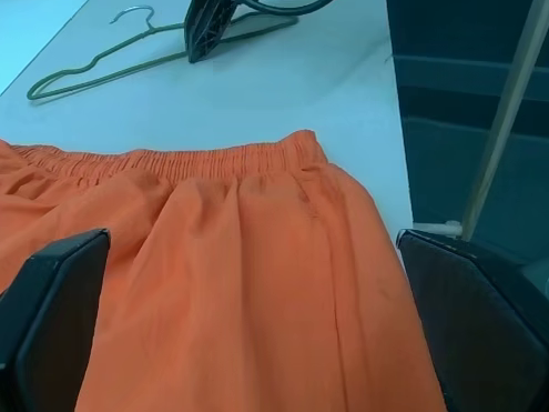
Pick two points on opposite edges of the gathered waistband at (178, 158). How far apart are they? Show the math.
Actual size ≈ 21.4 cm
Endpoints: (39, 166), (322, 151)
Apparent size = √((322 - 39)² + (166 - 151)²) = 283 px
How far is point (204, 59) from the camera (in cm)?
43.6
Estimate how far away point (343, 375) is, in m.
0.192
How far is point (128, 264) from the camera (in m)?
0.261
